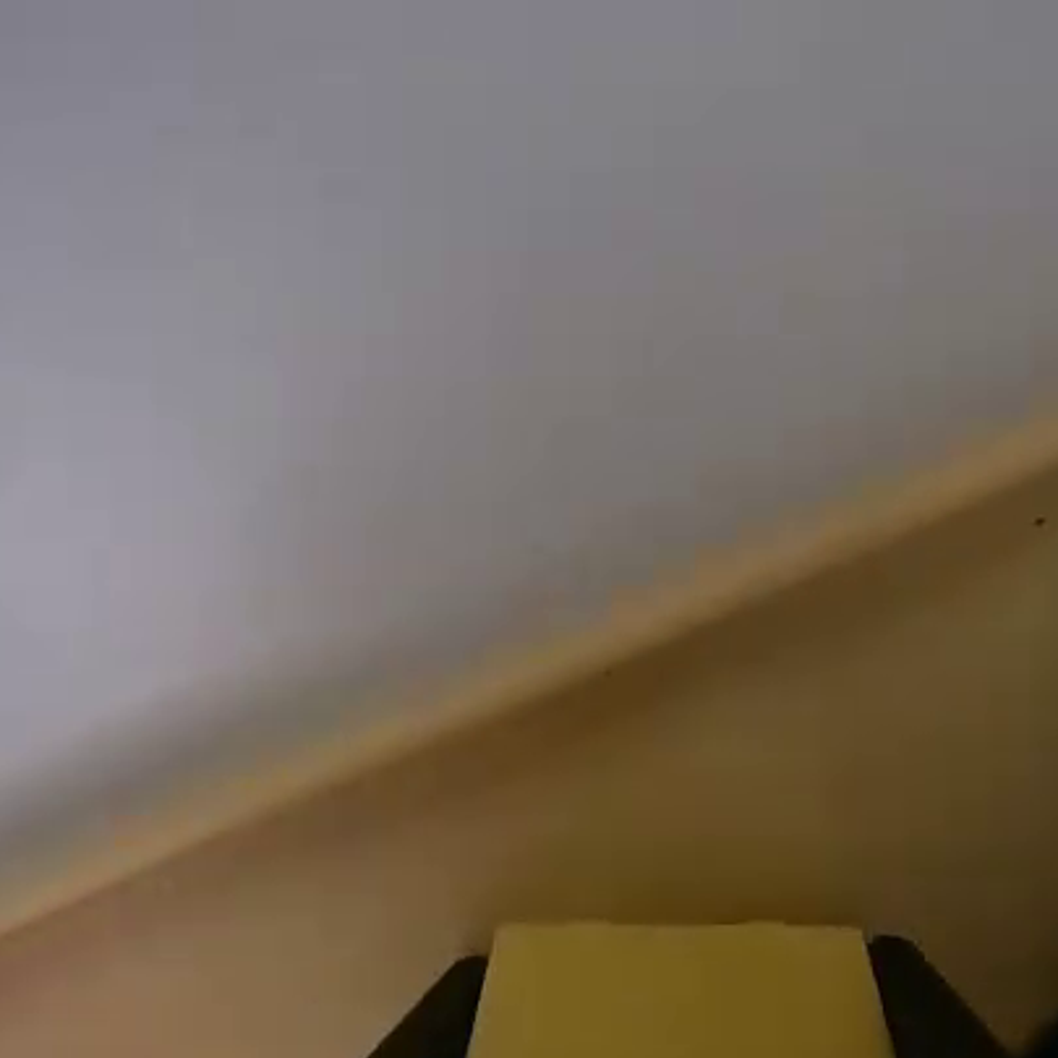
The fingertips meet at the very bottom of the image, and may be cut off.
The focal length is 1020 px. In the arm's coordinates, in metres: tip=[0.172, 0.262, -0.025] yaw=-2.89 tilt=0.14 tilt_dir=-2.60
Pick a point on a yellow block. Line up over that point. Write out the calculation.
Yellow block: pixel (680, 1048)
Where the gripper would land: (680, 1006)
Error right in the image ≈ -0.003 m
Error up in the image ≈ 0.010 m (as if seen from straight overhead; perspective puts the point's pixel below the landing spot)
Image right, in the arm's axes = (cos(yaw), sin(yaw)) = (cos(-2.89), sin(-2.89)) = (-0.969, -0.249)
Image up, in the arm's axes = (-sin(yaw), cos(yaw)) = (0.249, -0.969)
Move = error right · image right + error up · image up = -0.003 · (-0.969, -0.249) + 0.010 · (0.249, -0.969) = (0.005, -0.009) m
Goal = tip + move = (0.172, 0.262) + (0.005, -0.009) = (0.177, 0.253) m
Distance to move = √(0.005² + (-0.009)²) = 0.010 m
Lined up before moving (within 0.02 m)? 0.010 < 0.02, so yes
